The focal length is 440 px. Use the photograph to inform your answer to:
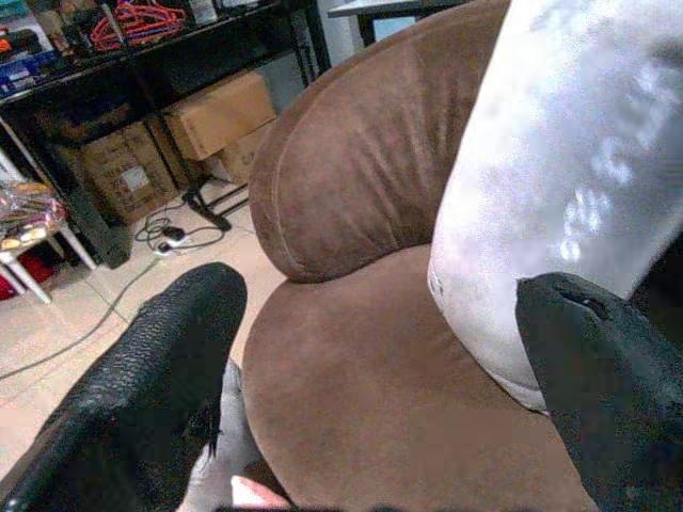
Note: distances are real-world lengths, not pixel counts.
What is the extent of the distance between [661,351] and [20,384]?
5.550ft

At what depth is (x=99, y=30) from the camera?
4.931 feet

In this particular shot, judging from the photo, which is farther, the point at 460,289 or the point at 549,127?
the point at 460,289

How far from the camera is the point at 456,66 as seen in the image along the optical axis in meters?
0.67

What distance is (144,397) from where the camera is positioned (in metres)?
0.06

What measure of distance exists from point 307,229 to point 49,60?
163.7 centimetres

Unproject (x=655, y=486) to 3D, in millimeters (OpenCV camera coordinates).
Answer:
(44, 33, 62)

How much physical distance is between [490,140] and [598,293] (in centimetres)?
34.0

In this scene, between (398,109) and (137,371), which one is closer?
(137,371)

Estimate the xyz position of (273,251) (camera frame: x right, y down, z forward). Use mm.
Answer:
(-120, -5, 743)

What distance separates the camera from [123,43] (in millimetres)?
1483

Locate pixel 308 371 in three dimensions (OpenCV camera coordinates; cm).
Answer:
(-4.8, 15.9, 58.7)

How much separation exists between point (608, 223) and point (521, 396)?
0.733 feet

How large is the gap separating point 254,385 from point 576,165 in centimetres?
49.6

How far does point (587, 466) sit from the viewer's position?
0.08 meters

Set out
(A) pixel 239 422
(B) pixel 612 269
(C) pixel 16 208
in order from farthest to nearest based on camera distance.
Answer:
(C) pixel 16 208
(A) pixel 239 422
(B) pixel 612 269

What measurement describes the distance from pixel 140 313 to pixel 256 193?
0.65m

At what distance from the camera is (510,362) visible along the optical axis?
0.43m

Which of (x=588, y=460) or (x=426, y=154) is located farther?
(x=426, y=154)

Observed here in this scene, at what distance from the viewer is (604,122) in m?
0.31

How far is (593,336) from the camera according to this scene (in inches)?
2.92

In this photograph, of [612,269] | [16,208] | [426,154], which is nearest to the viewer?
[612,269]

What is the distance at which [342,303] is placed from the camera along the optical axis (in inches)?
27.20
